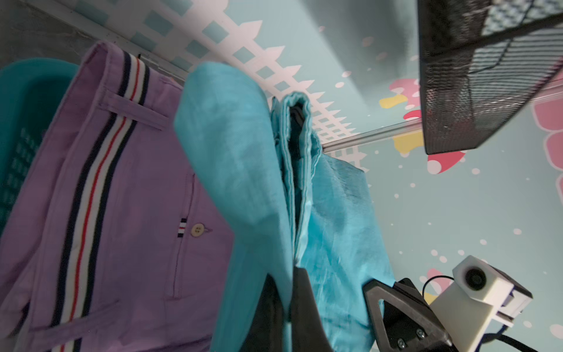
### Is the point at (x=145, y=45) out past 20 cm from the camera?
Yes.

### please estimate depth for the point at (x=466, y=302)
About 20.6 cm.

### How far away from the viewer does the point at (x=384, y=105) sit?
About 59.4 cm.

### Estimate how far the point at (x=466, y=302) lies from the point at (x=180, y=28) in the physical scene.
About 49.2 cm.

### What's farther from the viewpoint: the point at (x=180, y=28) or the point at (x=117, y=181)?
The point at (x=180, y=28).

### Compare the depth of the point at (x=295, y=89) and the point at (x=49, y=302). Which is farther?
The point at (x=295, y=89).

